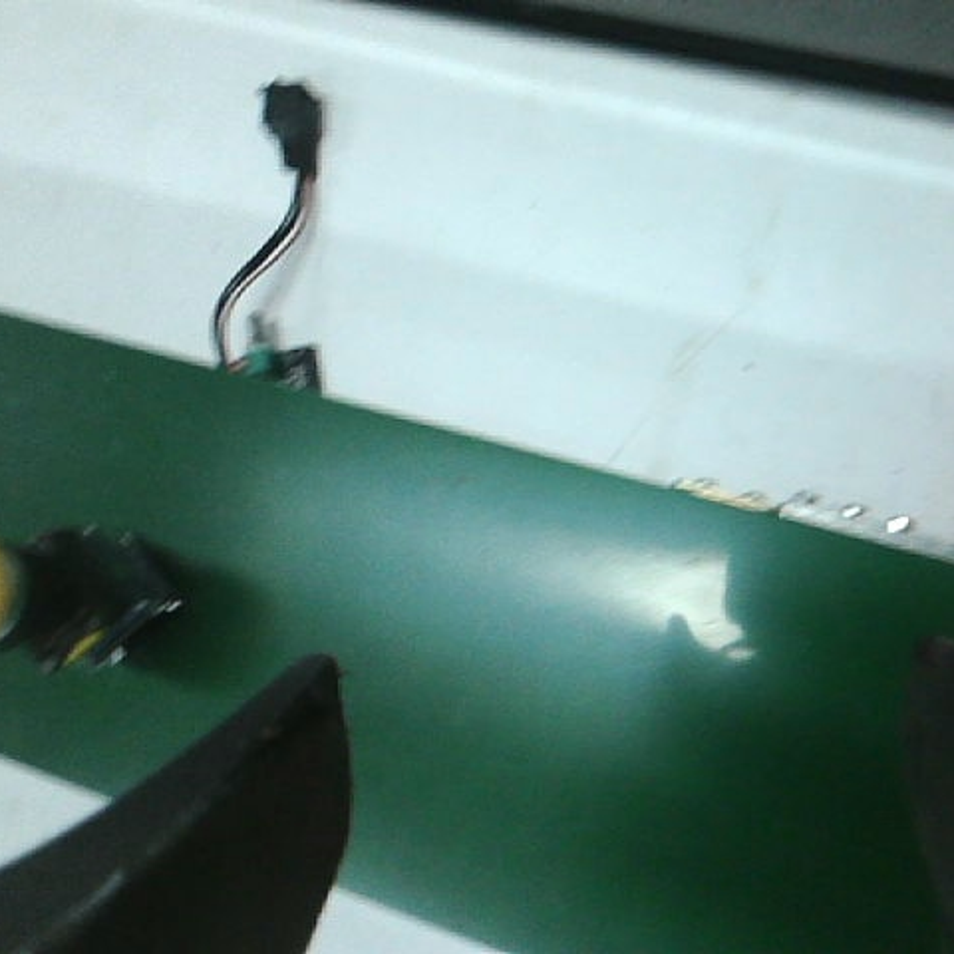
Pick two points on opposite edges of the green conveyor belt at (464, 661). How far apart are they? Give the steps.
Actual size ≈ 13.9 cm
Edges: (401, 907), (519, 452)
Apparent size = sqrt((519 - 401)^2 + (907 - 452)^2) = 470 px
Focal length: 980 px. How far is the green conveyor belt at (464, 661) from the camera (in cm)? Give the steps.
Depth = focal length * actual size / apparent size = 980 * 13.9 / 470 = 29.0 cm
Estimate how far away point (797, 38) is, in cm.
37.4
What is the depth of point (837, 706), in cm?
27.8
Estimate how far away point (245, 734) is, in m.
0.091
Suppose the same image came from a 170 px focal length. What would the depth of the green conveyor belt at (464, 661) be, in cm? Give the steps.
Depth = focal length * actual size / apparent size = 170 * 13.9 / 470 = 5.0 cm
